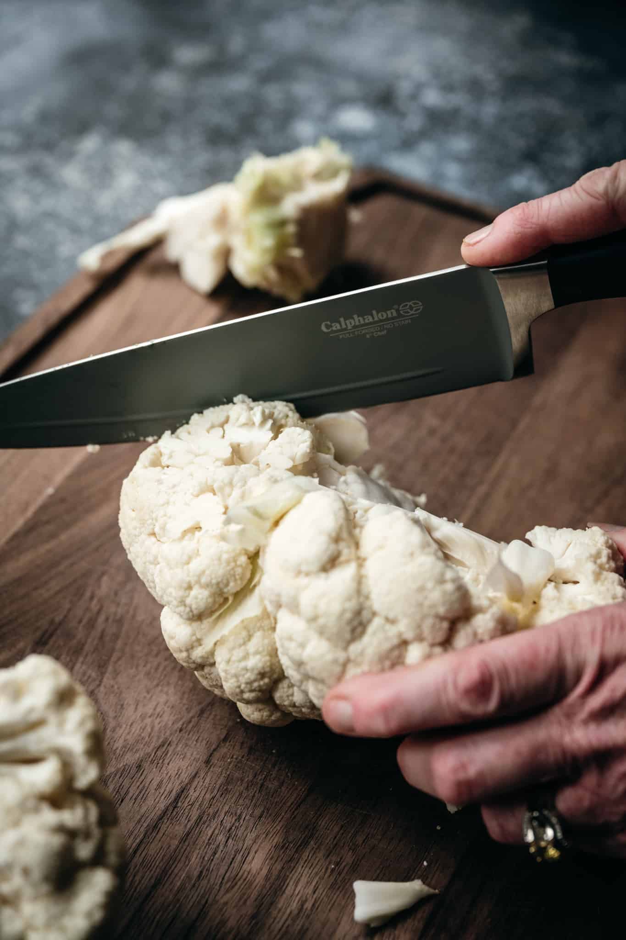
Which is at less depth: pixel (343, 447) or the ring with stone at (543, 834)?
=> the ring with stone at (543, 834)
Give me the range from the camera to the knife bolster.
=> roughly 17.7 in
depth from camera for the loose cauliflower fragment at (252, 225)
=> roughly 23.4 in
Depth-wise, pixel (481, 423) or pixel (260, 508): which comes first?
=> pixel (260, 508)
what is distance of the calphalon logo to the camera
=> roughly 18.1 in
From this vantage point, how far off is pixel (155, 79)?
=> roughly 31.2 in
